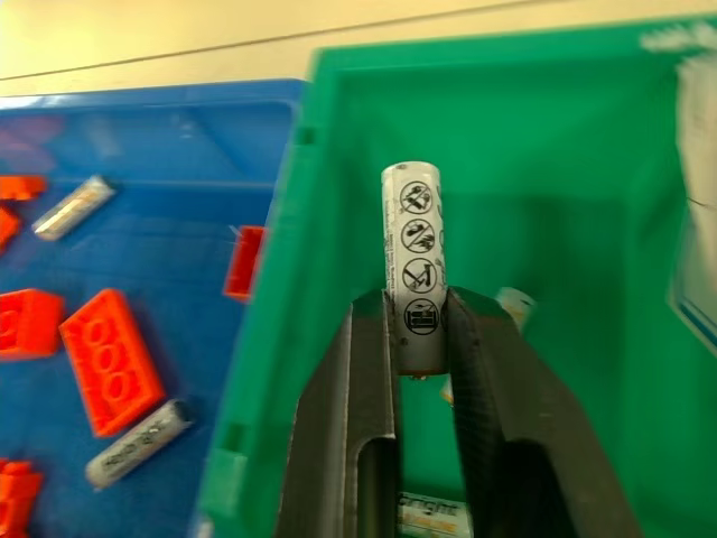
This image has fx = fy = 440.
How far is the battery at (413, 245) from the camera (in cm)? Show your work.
Actual size ≈ 4.7 cm
Endpoints: (409, 161), (421, 375)
Size in pixels = √((421 − 409)² + (375 − 161)²) = 214 px
Depth = focal length × actual size / size in pixels = 440 × 4.7 / 214 = 9.7 cm
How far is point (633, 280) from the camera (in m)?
0.17
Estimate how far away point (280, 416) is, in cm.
12.5
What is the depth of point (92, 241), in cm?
26.2
